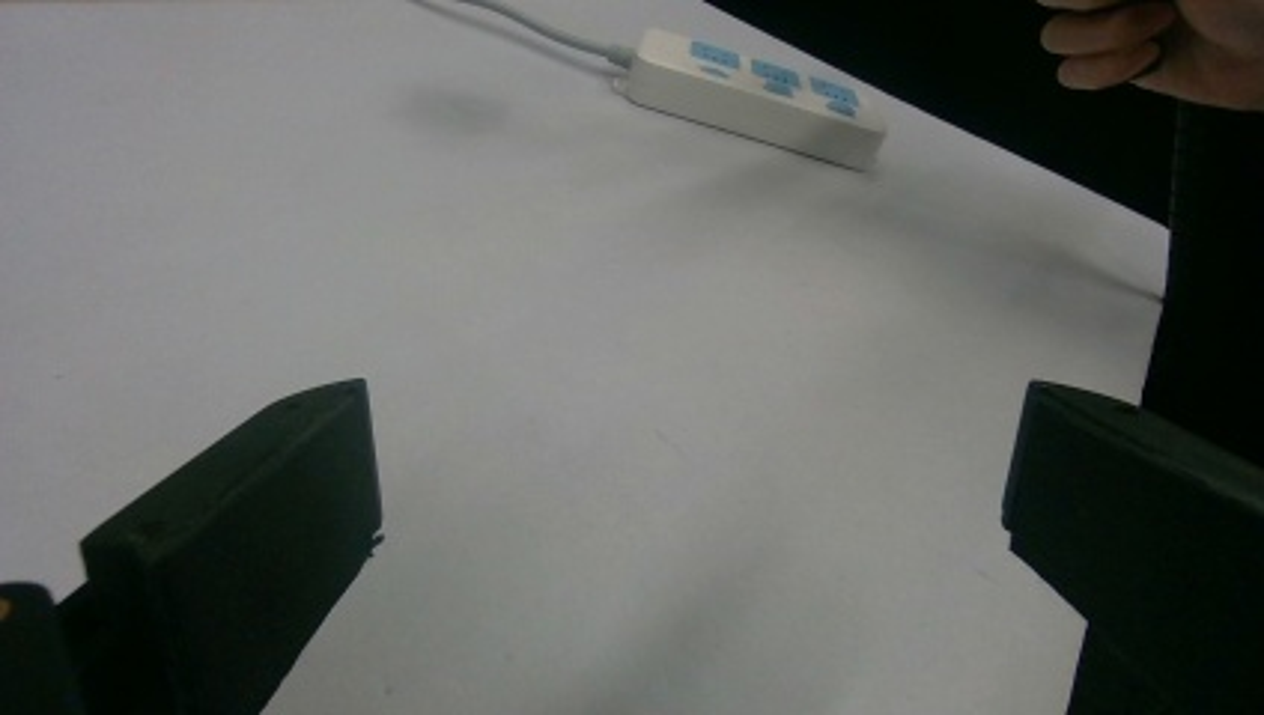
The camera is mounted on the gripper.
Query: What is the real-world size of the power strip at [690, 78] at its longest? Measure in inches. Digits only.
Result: 6.4
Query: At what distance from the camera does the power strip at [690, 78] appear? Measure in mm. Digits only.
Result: 393
